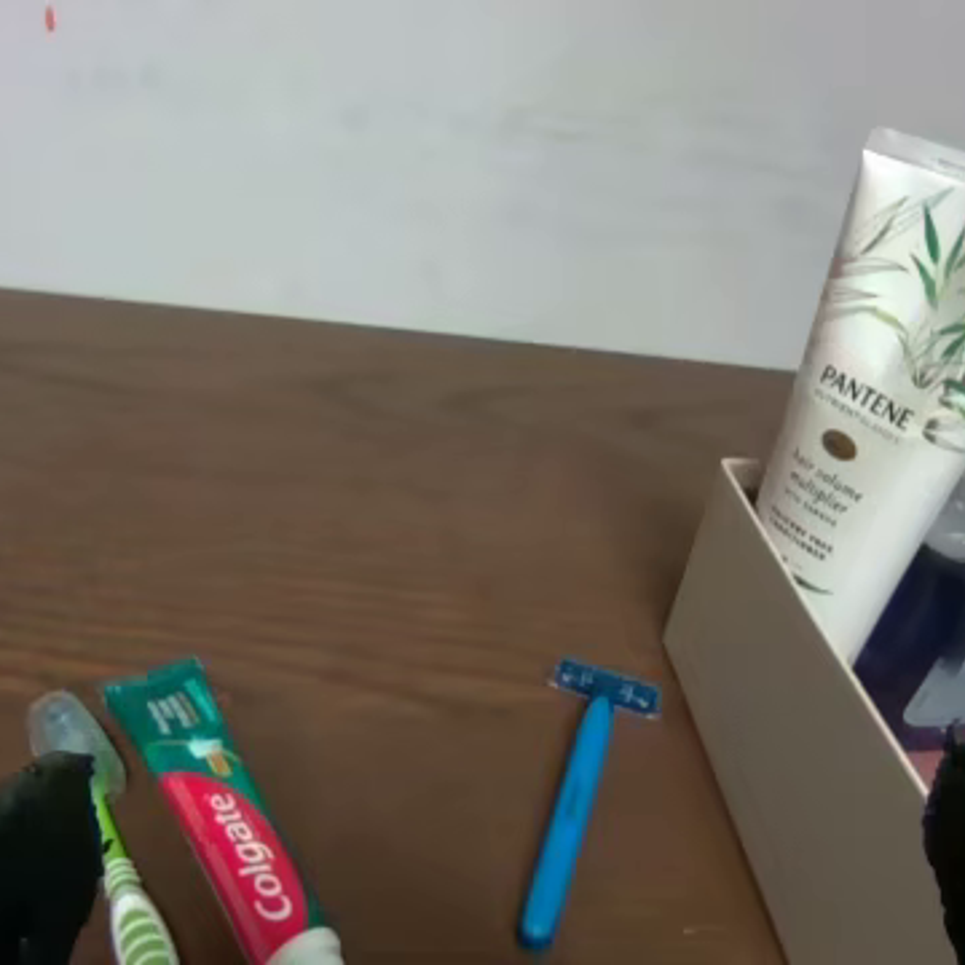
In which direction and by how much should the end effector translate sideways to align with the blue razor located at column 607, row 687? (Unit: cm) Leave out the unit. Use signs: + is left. -4.2
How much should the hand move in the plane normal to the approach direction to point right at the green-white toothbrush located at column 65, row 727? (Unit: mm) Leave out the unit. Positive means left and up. +130, -109
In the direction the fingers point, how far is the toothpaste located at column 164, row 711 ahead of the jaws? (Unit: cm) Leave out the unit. 15.2
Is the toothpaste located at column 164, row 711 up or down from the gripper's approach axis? down
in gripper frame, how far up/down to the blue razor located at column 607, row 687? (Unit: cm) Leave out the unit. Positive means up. -14.6
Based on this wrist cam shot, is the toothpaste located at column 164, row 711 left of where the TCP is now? yes
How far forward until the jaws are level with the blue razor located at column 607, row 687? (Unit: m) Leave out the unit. 0.196
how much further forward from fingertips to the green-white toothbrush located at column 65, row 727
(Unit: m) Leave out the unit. 0.131
